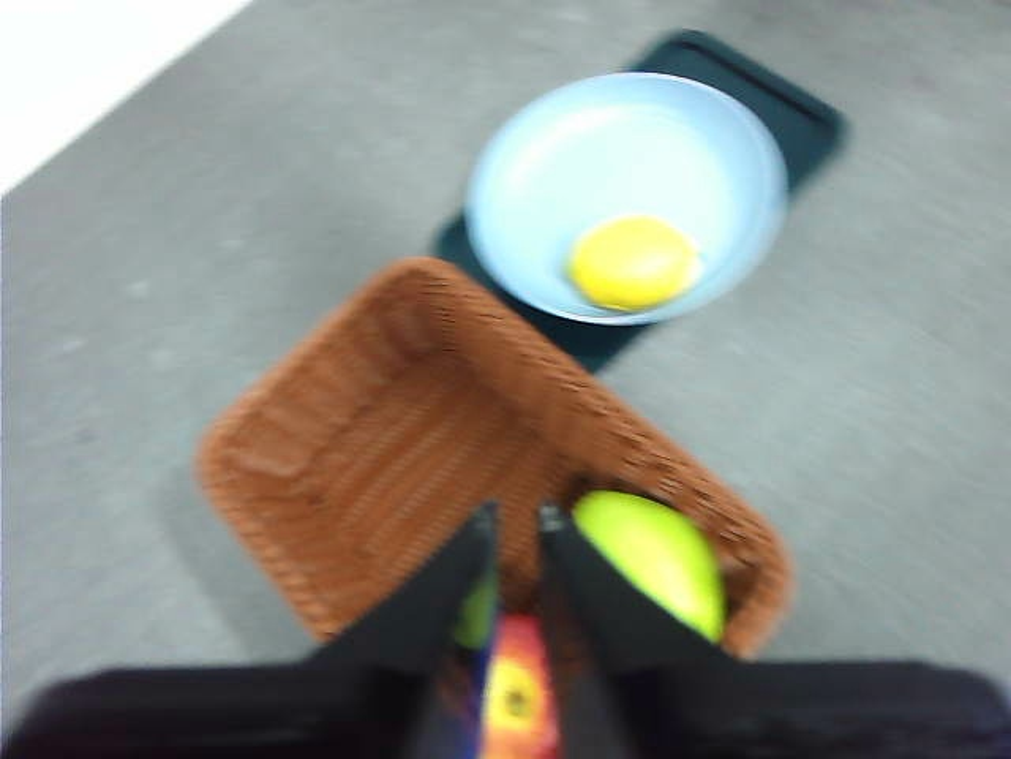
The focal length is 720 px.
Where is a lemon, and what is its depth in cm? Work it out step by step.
Position in the image: (634, 263)
Endpoints: (576, 287), (688, 239)
Span in pixels = √((688 − 576)² + (287 − 239)²) = 122 px
Physical span ≈ 7.3 cm
Distance from the camera = focal length × physical span ÷ span in pixels = 720 × 7.3 ÷ 122 = 43.1 cm
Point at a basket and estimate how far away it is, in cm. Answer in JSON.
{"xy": [378, 413], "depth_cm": 47.3}
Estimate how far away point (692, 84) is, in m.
0.507
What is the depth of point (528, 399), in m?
0.432
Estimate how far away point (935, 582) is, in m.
0.375
